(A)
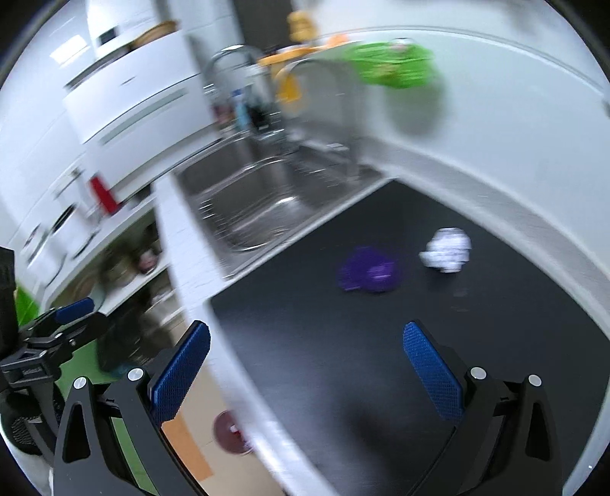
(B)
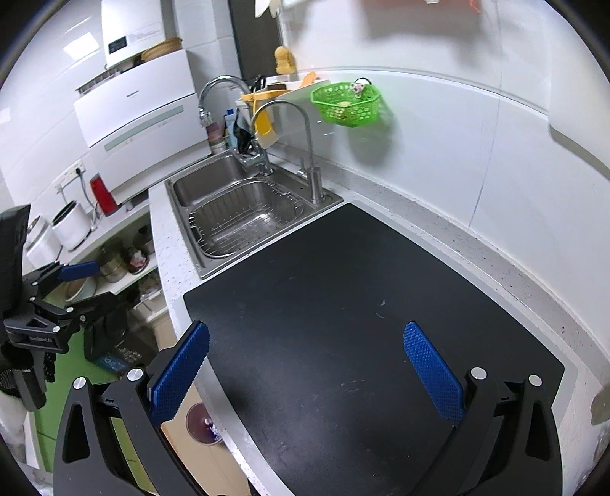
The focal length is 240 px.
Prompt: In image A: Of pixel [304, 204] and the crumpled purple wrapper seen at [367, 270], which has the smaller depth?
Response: Between pixel [304, 204] and the crumpled purple wrapper seen at [367, 270], the one more in the foreground is the crumpled purple wrapper seen at [367, 270].

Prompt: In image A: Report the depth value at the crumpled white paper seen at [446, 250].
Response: Looking through the camera, the crumpled white paper seen at [446, 250] is about 27.6 cm away.

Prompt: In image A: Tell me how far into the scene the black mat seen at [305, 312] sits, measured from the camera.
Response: Relative to the camera, the black mat seen at [305, 312] sits at a depth of 30.6 cm.

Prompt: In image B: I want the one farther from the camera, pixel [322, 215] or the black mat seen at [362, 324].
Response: Measured from the camera, the farther of pixel [322, 215] and the black mat seen at [362, 324] is pixel [322, 215].

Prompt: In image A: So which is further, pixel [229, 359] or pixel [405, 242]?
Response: Between pixel [229, 359] and pixel [405, 242], the one lying at greater depth is pixel [405, 242].

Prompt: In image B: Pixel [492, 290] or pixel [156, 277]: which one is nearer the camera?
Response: Checking pixel [492, 290] against pixel [156, 277], the one with less depth is pixel [492, 290].

